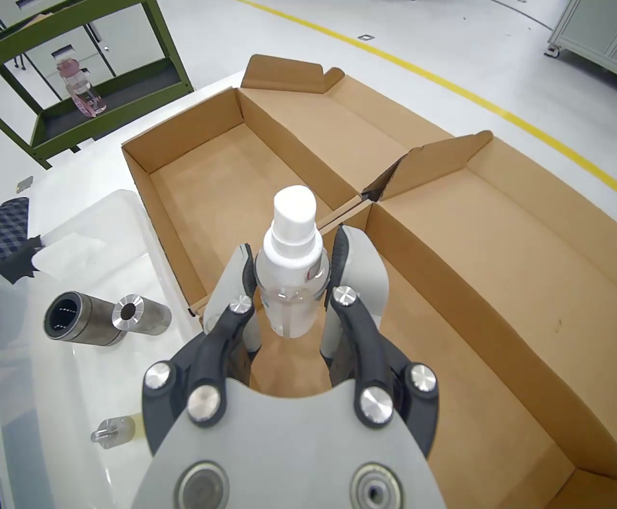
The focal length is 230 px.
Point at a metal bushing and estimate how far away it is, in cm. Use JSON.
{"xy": [78, 317], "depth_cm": 22.1}
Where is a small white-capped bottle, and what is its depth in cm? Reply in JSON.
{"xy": [292, 264], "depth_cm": 9.3}
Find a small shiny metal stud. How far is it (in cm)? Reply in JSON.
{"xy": [345, 296], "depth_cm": 9.0}
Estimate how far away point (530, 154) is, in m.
1.131
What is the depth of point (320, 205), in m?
0.326
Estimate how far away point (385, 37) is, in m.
1.847
